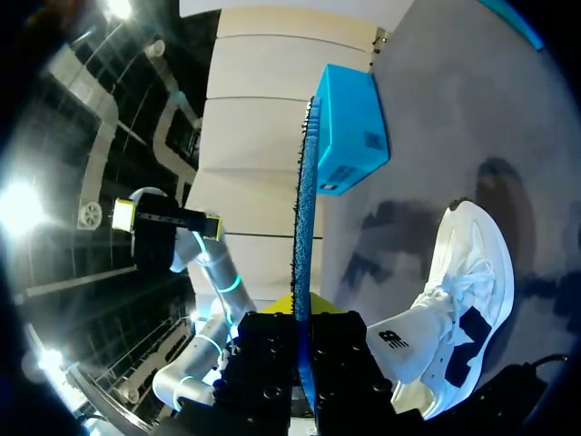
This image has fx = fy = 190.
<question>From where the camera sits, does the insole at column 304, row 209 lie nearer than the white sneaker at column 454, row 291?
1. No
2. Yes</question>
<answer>2. Yes</answer>
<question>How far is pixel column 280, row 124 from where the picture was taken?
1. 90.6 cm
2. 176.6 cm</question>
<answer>2. 176.6 cm</answer>
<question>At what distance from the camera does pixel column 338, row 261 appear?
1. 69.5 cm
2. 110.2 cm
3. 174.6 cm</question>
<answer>1. 69.5 cm</answer>
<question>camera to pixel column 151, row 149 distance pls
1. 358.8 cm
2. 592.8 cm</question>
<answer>1. 358.8 cm</answer>
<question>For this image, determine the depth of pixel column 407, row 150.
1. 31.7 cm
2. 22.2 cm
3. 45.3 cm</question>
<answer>1. 31.7 cm</answer>
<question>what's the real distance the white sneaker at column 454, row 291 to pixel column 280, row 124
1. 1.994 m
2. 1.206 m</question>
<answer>1. 1.994 m</answer>
